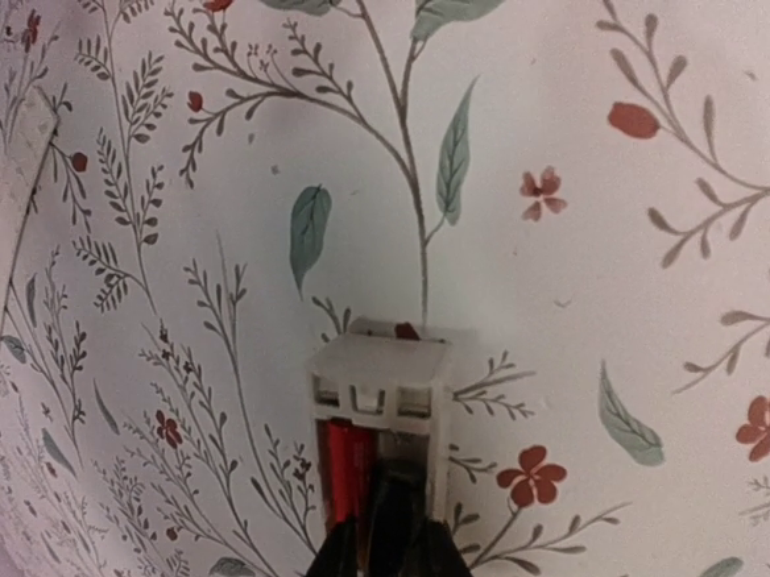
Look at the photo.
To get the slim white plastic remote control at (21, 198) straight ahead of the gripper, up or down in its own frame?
up
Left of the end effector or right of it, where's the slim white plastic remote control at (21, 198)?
left
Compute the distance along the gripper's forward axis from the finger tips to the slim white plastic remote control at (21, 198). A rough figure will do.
0.09 meters
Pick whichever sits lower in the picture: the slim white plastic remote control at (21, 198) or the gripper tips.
the gripper tips
